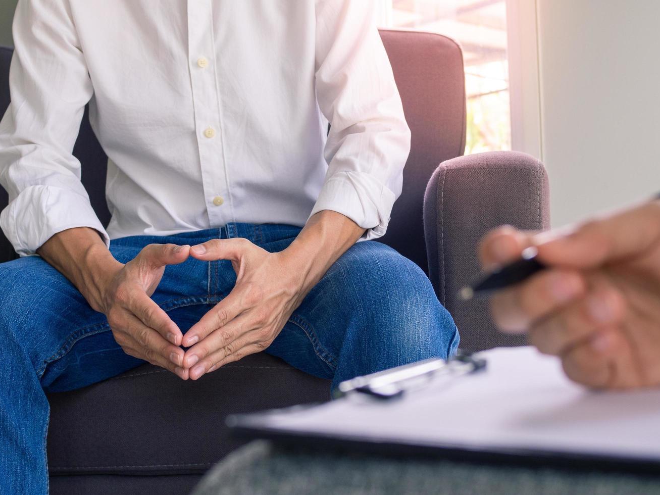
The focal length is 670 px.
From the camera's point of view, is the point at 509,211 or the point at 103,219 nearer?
the point at 509,211

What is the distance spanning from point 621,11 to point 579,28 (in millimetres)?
151

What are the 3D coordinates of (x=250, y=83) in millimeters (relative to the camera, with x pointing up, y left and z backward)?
(266, 130, -1085)

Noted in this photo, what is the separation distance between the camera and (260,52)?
110cm

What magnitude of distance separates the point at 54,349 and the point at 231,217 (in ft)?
1.15

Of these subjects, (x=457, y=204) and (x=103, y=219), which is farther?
(x=103, y=219)

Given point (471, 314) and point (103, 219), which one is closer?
point (471, 314)

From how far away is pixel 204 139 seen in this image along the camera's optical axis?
3.52ft

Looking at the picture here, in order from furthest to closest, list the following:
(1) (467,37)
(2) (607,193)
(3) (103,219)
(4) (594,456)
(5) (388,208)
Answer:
(1) (467,37) → (2) (607,193) → (3) (103,219) → (5) (388,208) → (4) (594,456)

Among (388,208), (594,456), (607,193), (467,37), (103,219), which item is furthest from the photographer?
(467,37)

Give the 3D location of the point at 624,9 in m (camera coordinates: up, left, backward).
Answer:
(0.72, -0.89, -2.03)

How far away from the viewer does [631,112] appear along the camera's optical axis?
204 centimetres

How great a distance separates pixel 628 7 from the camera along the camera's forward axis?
2024 millimetres

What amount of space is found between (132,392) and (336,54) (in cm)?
59

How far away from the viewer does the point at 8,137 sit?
1083mm

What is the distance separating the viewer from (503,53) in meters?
2.44

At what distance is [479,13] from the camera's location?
2.48 metres

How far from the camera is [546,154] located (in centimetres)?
230

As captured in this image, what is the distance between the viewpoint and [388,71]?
107cm

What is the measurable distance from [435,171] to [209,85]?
39 centimetres

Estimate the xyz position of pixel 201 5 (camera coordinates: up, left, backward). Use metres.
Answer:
(0.39, 0.21, -1.08)

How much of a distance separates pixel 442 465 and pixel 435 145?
1.28 metres

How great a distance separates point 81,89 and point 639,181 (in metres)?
1.63
